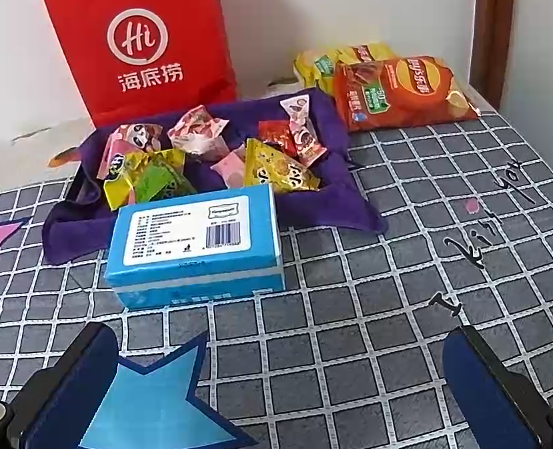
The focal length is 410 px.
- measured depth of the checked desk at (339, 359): 31.4 centimetres
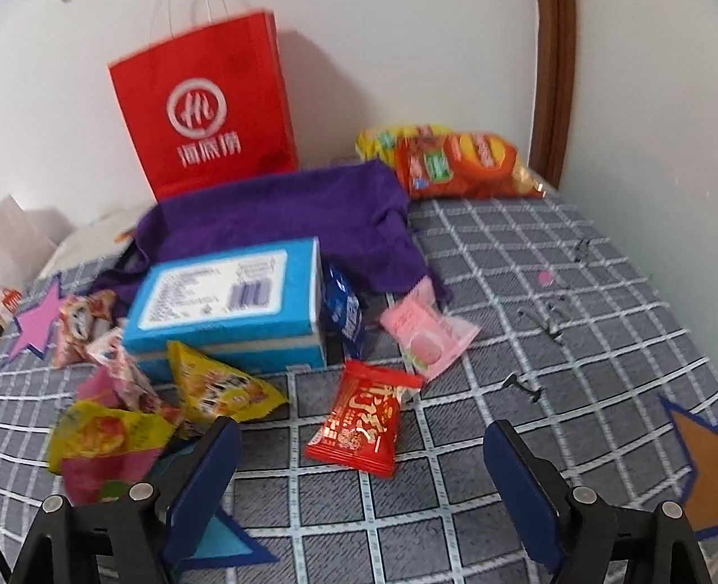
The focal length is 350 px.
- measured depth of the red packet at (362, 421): 19.7 centimetres
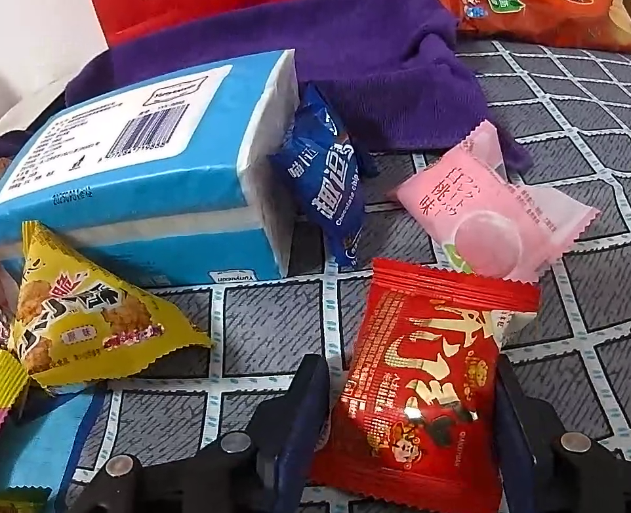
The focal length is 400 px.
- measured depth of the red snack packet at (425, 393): 9.4 centimetres
